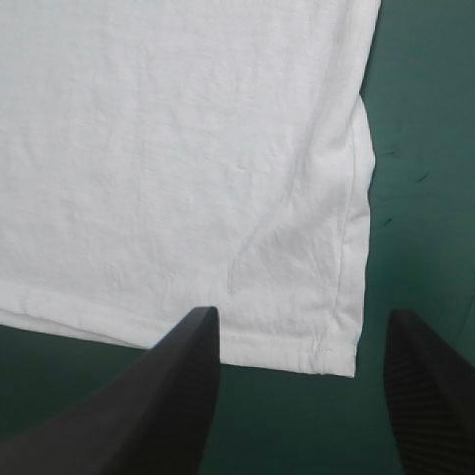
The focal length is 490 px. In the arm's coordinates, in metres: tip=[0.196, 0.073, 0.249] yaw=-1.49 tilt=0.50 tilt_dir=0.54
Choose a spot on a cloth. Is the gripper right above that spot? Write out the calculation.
Cloth: at (177, 160)
Spot straight below the gripper: (364, 292)
Offset right in the picture: about -0.118 m
Offset up in the picture: about 0.080 m
Picture right, in the arm's axes = (cos(yaw), sin(yaw)) = (cos(-1.49), sin(-1.49)) = (0.081, -0.997)
Picture up, in the arm's axes = (-sin(yaw), cos(yaw)) = (0.997, 0.081)
Move = offset right * picture right + offset up * picture up = -0.118 * (0.081, -0.997) + 0.080 * (0.997, 0.081) = (0.070, 0.124) m
Target = tip + move = (0.196, 0.073) + (0.070, 0.124) = (0.266, 0.197) m
Distance to move = sqrt(0.070^2 + 0.124^2) = 0.142 m
Lined up (within 0.02 m)? 0.142 >= 0.02, so no
